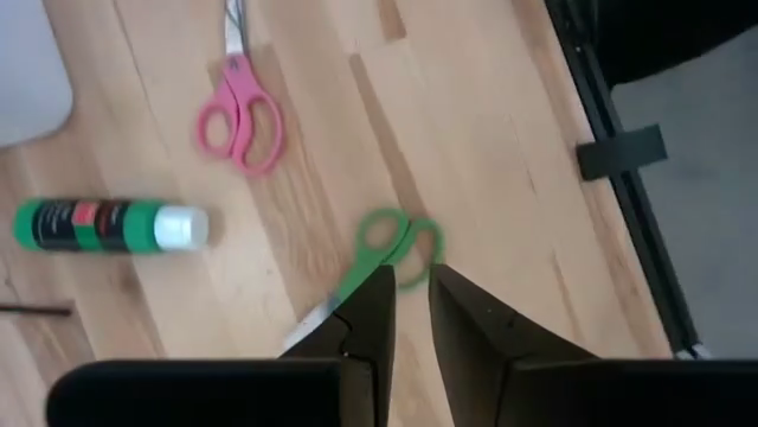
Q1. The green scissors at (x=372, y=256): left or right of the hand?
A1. Left.

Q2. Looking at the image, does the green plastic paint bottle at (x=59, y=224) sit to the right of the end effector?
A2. No.

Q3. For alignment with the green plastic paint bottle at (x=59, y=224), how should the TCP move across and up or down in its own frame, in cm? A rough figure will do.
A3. 19 centimeters to the left and 2 centimeters down.

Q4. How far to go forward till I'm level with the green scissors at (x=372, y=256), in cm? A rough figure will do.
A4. Around 13 centimeters.

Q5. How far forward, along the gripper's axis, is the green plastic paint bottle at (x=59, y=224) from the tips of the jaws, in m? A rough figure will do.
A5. Around 0.10 meters.

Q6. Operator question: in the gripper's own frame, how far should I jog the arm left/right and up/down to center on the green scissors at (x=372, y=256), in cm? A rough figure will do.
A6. 2 centimeters to the left and 5 centimeters down.

